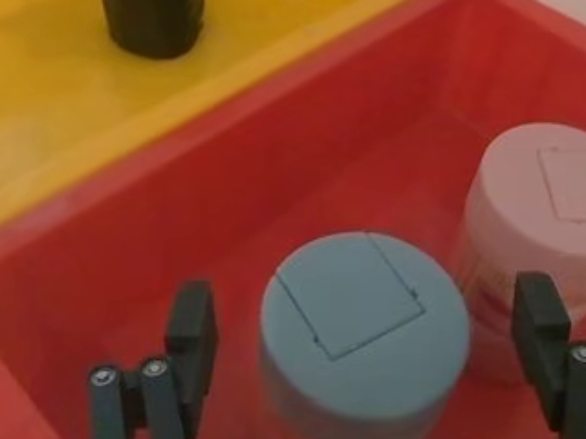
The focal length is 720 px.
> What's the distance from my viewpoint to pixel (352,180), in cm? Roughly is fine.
approximately 30 centimeters
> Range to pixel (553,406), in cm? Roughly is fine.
approximately 15 centimeters
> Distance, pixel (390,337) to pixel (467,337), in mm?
approximately 18 millimeters
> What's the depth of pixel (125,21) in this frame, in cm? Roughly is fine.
approximately 33 centimeters
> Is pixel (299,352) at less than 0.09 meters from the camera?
no
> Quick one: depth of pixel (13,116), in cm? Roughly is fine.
approximately 32 centimeters
